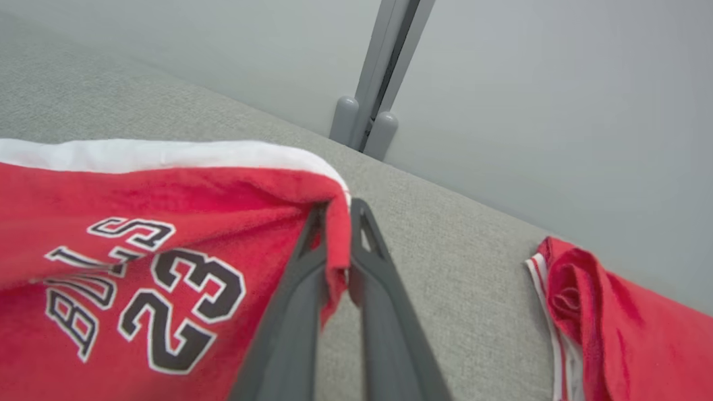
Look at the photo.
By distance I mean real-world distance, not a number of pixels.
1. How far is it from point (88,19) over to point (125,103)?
About 58.5 cm.
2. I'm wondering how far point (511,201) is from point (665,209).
About 21.1 cm.
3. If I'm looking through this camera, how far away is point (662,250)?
About 54.7 cm.
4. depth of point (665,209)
About 49.9 cm.
